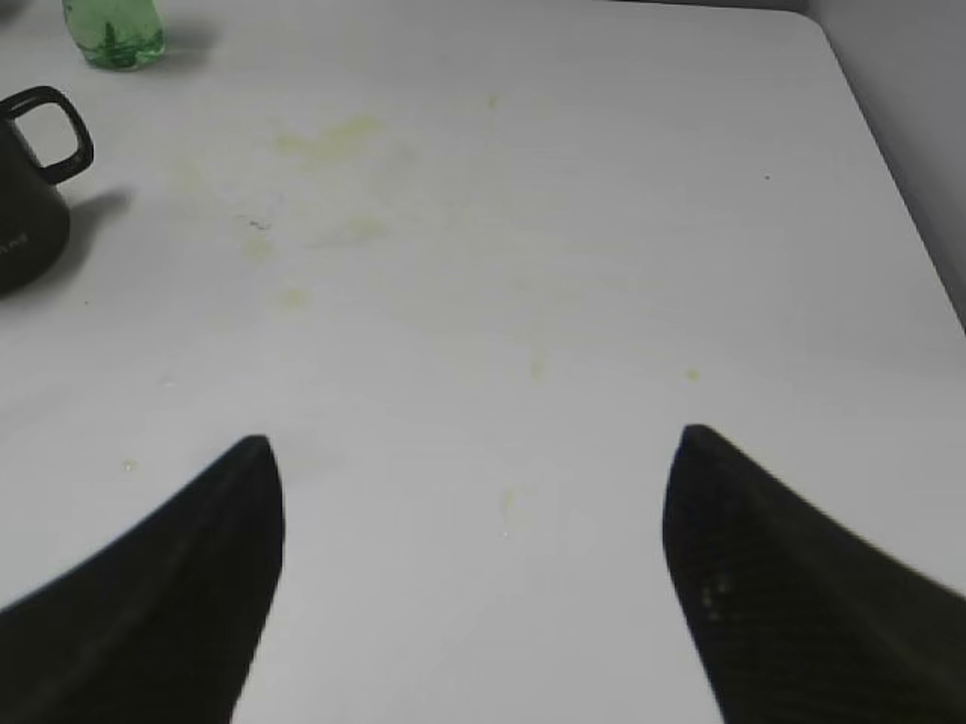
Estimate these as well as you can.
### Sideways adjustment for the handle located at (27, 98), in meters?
0.227 m to the left

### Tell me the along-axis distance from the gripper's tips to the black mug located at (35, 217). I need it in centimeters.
28.8 cm

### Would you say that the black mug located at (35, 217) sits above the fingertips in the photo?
yes

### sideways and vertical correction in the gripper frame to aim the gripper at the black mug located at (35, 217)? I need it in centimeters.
22.7 cm to the left, 3.3 cm down

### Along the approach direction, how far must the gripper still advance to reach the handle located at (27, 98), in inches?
12.1 in

